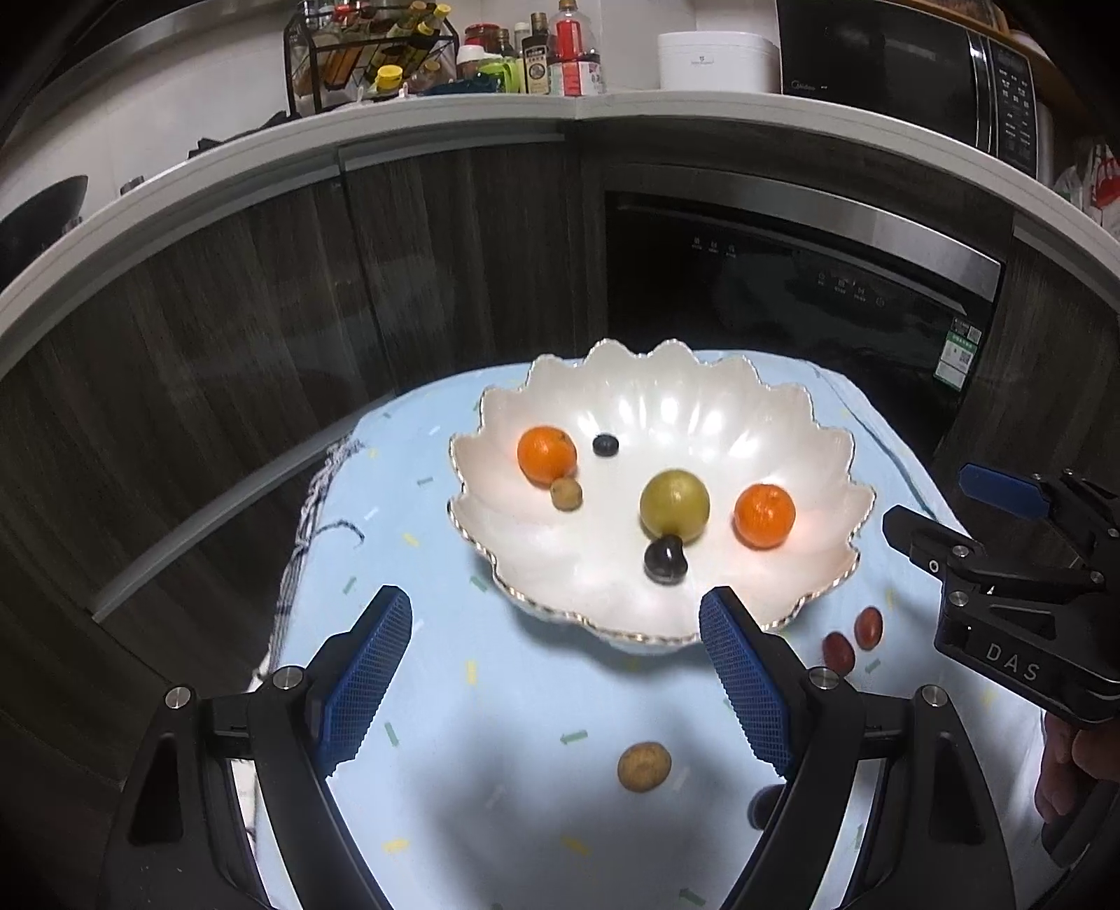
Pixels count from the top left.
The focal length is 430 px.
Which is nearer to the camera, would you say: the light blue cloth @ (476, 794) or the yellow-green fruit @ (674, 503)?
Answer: The light blue cloth
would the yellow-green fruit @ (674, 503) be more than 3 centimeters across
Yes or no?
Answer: Yes
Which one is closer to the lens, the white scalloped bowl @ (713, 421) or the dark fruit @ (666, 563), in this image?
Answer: The dark fruit
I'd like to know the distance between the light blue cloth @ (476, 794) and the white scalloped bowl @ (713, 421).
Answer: About 32.8 centimeters
